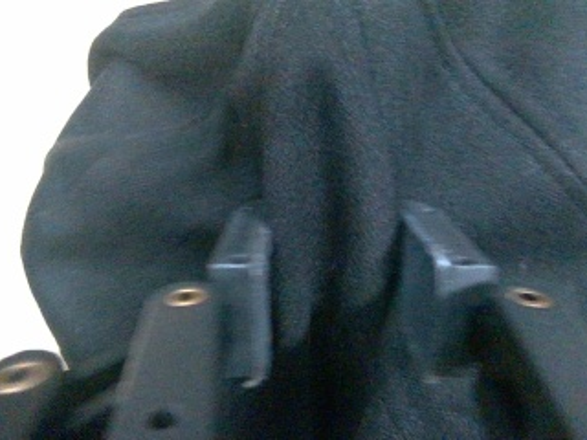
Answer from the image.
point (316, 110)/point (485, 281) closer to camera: point (485, 281)
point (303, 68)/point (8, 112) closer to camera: point (303, 68)
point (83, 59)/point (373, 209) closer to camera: point (373, 209)
